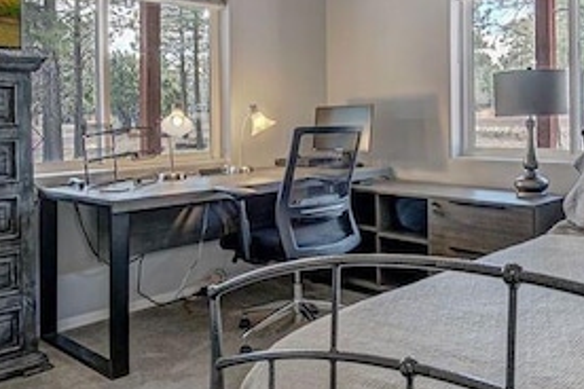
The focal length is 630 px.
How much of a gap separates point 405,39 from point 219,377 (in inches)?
122

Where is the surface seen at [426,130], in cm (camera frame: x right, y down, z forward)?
(89, -42, 402)

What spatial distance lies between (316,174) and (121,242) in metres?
0.92

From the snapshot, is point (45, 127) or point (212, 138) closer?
point (45, 127)

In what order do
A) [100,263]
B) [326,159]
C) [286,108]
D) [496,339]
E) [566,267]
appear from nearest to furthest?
[496,339], [566,267], [326,159], [100,263], [286,108]

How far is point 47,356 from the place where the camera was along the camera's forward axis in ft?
10.6

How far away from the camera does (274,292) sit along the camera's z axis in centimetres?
405

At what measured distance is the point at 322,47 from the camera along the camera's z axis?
15.1 feet

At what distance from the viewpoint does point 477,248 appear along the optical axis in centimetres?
319

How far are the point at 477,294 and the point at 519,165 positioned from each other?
2169 mm

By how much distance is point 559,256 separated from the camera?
205 cm

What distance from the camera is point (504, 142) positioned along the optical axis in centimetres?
374

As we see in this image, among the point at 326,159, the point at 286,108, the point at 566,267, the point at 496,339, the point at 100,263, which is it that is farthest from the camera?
the point at 286,108

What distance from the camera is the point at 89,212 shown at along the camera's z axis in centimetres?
359

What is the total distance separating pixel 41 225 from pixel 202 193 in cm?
90

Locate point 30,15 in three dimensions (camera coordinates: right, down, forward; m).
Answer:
(-1.32, -0.94, 3.38)

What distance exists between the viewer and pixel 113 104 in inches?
148

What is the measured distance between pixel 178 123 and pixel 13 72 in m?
0.97

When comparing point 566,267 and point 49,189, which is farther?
point 49,189

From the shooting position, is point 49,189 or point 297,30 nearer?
point 49,189

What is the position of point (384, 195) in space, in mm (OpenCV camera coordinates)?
(561, -2, 3742)

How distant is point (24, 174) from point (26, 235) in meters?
0.27

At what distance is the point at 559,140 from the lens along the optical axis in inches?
135
